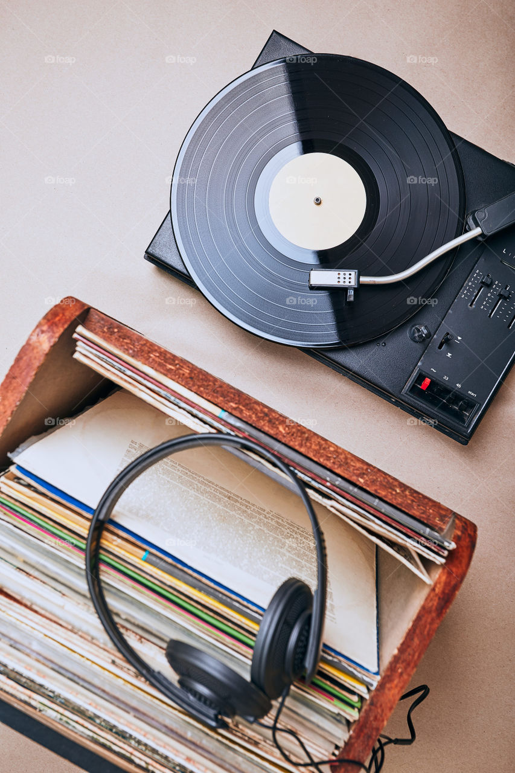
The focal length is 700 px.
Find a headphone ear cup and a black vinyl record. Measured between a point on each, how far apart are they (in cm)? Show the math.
Headphone ear cup: pixel (283, 638), depth ≈ 42.4 cm
Black vinyl record: pixel (291, 133), depth ≈ 72.6 cm
Difference across the image ≈ 41.7 cm
Depth difference = 72.6 - 42.4 = 30.2 cm
Total distance = sqrt(difference across the image^2 + depth difference^2) = sqrt(41.7^2 + 30.2^2) = 51.5 cm
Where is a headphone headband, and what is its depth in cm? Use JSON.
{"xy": [99, 590], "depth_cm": 44.4}
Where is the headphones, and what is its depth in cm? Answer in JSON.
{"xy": [276, 628], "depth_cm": 41.6}
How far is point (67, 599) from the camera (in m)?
0.48
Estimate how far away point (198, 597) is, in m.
0.45
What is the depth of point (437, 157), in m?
0.71
